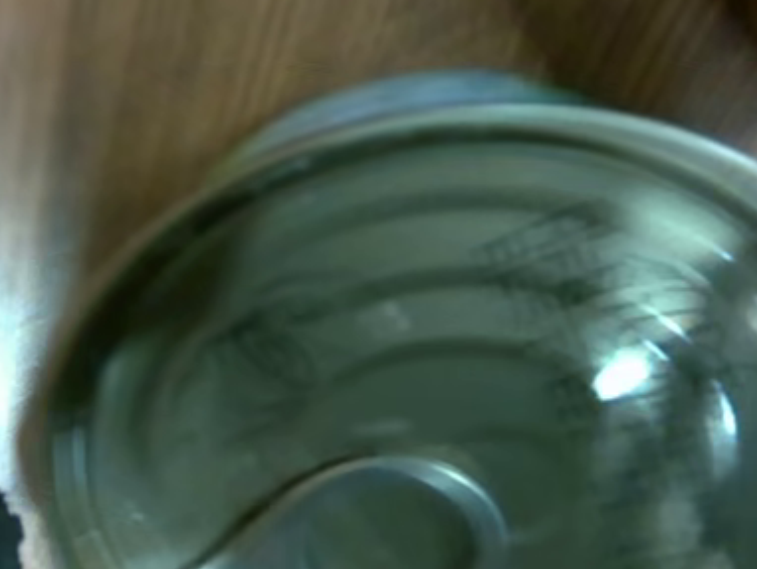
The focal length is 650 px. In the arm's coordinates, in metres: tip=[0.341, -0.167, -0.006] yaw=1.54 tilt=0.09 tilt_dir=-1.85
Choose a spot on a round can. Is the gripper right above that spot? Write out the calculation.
Round can: at (203, 401)
Spot straight below the gripper: (327, 520)
Error right in the picture ≈ -0.017 m
Error up in the picture ≈ 0.021 m
Picture right, in the arm's axes = (cos(yaw), sin(yaw)) = (cos(1.54), sin(1.54)) = (0.031, 1.000)
Picture up, in the arm's axes = (-sin(yaw), cos(yaw)) = (-1.000, 0.031)
Move = error right * picture right + error up * picture up = -0.017 * (0.031, 1.000) + 0.021 * (-1.000, 0.031) = (-0.022, -0.016) m
Target = tip + move = (0.341, -0.167) + (-0.022, -0.016) = (0.319, -0.183) m
Length of the move = sqrt((-0.022)^2 + (-0.016)^2) = 0.027 m
Lined up (within 0.02 m)? 0.027 >= 0.02, so no
